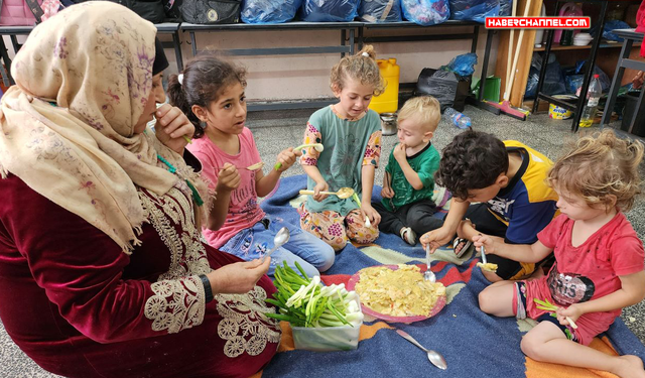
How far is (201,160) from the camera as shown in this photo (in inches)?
64.6

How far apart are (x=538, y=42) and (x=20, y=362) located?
539cm

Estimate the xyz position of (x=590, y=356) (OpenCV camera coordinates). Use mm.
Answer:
(949, 593, 1391)

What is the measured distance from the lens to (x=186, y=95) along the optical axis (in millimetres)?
1593

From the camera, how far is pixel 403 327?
1623 mm

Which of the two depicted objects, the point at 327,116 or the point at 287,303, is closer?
the point at 287,303

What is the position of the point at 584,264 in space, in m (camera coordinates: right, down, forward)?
(0.94, 0.27, 1.41)

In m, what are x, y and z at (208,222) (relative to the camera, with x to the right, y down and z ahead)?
(-0.47, 0.14, 1.61)

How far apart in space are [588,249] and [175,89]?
1.70 metres

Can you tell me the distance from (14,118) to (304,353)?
3.87ft

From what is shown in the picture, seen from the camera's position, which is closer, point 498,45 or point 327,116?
point 327,116

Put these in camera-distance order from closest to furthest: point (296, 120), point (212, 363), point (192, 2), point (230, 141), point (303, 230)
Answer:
point (212, 363) → point (230, 141) → point (303, 230) → point (192, 2) → point (296, 120)

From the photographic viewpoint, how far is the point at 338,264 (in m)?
2.06

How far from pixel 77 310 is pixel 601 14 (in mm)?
4441

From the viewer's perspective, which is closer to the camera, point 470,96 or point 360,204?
point 360,204

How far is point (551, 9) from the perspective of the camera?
4.58 metres

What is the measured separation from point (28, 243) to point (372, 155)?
169 centimetres

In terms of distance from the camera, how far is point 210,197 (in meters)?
1.46

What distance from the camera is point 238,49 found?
3971 millimetres

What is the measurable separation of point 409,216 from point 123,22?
5.76 ft

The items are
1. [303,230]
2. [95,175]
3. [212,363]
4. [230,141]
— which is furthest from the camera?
[303,230]

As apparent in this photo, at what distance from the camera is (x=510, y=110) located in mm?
4367

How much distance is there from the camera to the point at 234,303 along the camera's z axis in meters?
1.37
